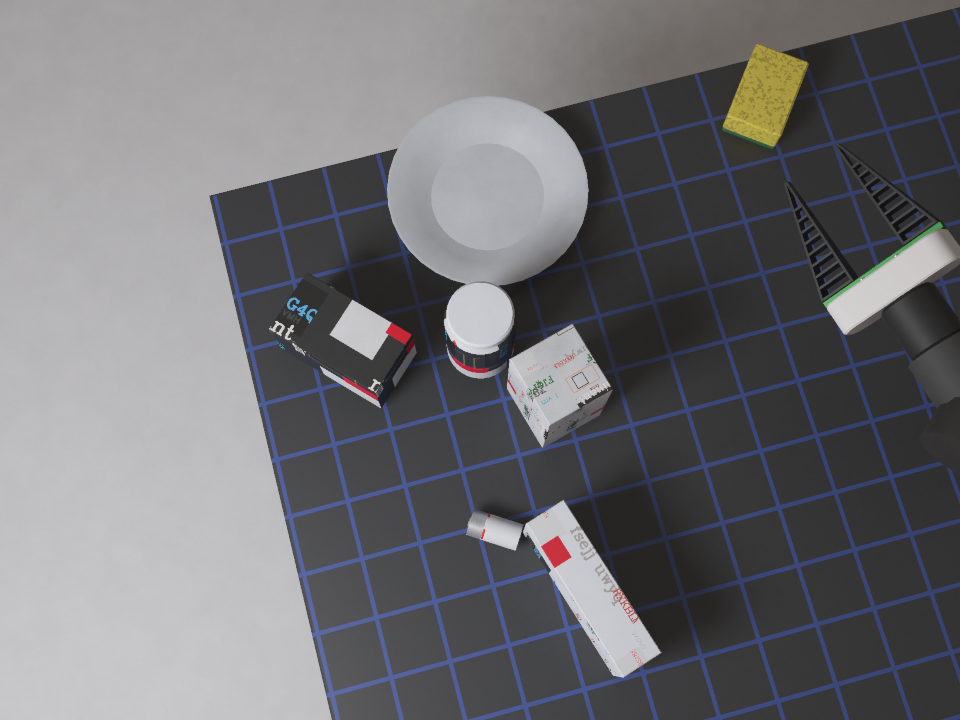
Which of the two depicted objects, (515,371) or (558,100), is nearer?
(515,371)

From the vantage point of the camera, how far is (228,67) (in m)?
2.089

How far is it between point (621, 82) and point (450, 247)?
0.912m

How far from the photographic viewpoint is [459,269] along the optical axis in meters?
1.265

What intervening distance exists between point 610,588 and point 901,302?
1.151 ft

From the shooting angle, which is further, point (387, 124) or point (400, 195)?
point (387, 124)

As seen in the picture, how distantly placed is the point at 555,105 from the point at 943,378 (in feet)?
3.820

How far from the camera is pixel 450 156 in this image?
1.306m

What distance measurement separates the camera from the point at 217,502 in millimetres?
1928

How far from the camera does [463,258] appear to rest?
127.6 centimetres

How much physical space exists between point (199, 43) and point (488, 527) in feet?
4.022

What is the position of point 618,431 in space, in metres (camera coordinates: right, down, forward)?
(0.137, 0.070, 1.246)

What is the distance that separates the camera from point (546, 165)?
1300 mm

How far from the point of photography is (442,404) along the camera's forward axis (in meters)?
1.252

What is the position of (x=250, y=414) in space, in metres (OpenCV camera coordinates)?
(-0.356, 0.084, 1.959)

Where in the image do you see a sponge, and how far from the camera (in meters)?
(765, 96), 1.287 meters

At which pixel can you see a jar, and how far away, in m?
(480, 329), 1.136 m

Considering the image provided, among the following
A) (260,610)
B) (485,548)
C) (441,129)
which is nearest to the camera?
(485,548)

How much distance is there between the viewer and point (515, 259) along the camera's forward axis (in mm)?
1274
